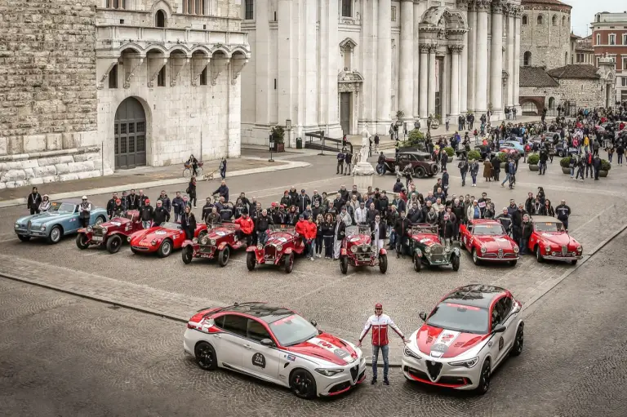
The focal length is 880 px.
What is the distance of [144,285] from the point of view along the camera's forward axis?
22.8m

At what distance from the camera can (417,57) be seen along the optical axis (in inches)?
2798

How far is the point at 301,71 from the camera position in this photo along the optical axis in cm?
5800

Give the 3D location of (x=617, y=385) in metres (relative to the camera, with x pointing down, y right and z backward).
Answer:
(3.17, 5.44, -15.67)

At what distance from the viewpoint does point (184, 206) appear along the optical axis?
2972 centimetres

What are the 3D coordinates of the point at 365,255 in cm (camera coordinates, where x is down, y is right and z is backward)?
(130, 144, -2441)

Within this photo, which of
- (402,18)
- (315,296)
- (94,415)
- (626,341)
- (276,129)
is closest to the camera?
(94,415)

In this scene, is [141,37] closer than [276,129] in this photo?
Yes

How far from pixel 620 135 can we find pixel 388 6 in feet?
62.1

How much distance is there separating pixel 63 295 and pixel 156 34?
81.6 feet

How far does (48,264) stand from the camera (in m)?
25.0

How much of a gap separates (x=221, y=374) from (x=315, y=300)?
565 centimetres

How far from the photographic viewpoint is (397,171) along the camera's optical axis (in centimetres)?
4162

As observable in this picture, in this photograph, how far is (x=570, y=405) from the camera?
14688 mm

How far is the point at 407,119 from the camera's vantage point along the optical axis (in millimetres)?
69125

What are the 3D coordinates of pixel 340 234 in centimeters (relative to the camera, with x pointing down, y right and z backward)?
(78, 80, -2633)

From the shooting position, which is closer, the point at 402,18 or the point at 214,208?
the point at 214,208

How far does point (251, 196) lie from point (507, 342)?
22.2 meters

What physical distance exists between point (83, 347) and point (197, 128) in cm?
3225

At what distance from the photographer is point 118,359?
1684 centimetres

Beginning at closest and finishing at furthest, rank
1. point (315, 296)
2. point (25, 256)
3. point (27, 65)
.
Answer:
1. point (315, 296)
2. point (25, 256)
3. point (27, 65)

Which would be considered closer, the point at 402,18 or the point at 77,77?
the point at 77,77

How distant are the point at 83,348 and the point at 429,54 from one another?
58438 millimetres
